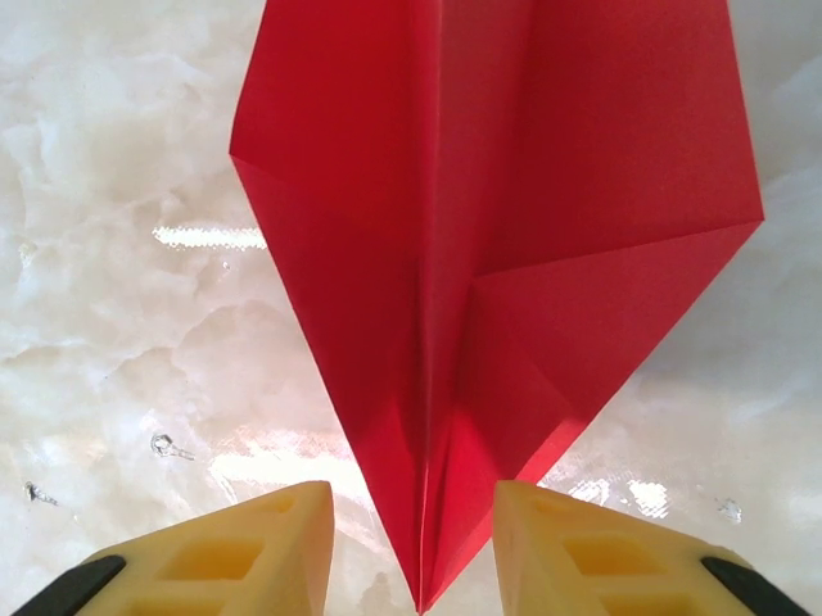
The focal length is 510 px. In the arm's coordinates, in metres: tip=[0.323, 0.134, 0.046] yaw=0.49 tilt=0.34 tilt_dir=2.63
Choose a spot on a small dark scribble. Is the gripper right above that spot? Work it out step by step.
Small dark scribble: pixel (35, 494)
Where the gripper would land: (423, 477)
Gap right in the picture ≈ -0.130 m
Gap up in the picture ≈ -0.033 m
Picture right, in the arm's axes = (cos(yaw), sin(yaw)) = (cos(0.49), sin(0.49)) = (0.882, 0.471)
Picture up, in the arm's axes = (-sin(yaw), cos(yaw)) = (-0.471, 0.882)
Move = gap right × picture right + gap up × picture up = -0.130 × (0.882, 0.471) + (-0.033) × (-0.471, 0.882) = (-0.099, -0.090) m
Goal = tip + move = (0.323, 0.134) + (-0.099, -0.090) = (0.224, 0.044) m
Distance to move = √((-0.099)² + (-0.090)²) = 0.134 m
Lined up (within 0.02 m)? 0.134 ≥ 0.02, so no
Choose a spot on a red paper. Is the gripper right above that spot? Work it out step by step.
Red paper: pixel (501, 189)
Where the gripper would land: (423, 477)
Gap right in the picture ≈ 0.014 m
Gap up in the picture ≈ 0.057 m
Picture right, in the arm's axes = (cos(yaw), sin(yaw)) = (cos(0.49), sin(0.49)) = (0.882, 0.471)
Picture up, in the arm's axes = (-sin(yaw), cos(yaw)) = (-0.471, 0.882)
Move = gap right × picture right + gap up × picture up = 0.014 × (0.882, 0.471) + 0.057 × (-0.471, 0.882) = (-0.014, 0.057) m
Goal = tip + move = (0.323, 0.134) + (-0.014, 0.057) = (0.309, 0.191) m
Distance to move = √((-0.014)² + 0.057²) = 0.059 m
Lined up (within 0.02 m)? 0.059 ≥ 0.02, so no
